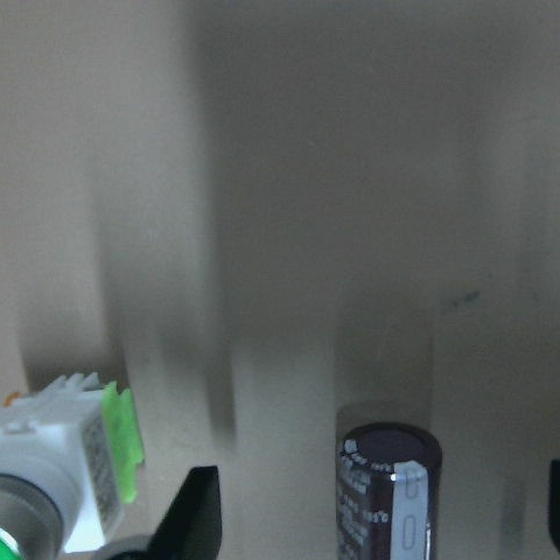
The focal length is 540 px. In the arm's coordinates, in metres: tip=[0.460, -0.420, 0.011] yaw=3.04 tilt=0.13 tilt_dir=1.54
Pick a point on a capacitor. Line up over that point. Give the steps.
Capacitor: at (387, 460)
Where the gripper would land: (379, 475)
Offset right in the picture ≈ 0.001 m
Offset up in the picture ≈ 0.011 m
Picture right, in the arm's axes = (cos(yaw), sin(yaw)) = (cos(3.04), sin(3.04)) = (-0.995, 0.101)
Picture up, in the arm's axes = (-sin(yaw), cos(yaw)) = (-0.101, -0.995)
Move = offset right * picture right + offset up * picture up = 0.001 * (-0.995, 0.101) + 0.011 * (-0.101, -0.995) = (-0.002, -0.011) m
Goal = tip + move = (0.460, -0.420) + (-0.002, -0.011) = (0.458, -0.431) m
Distance to move = sqrt((-0.002)^2 + (-0.011)^2) = 0.011 m
Lined up already (within 0.02 m)? 0.011 < 0.02, so yes
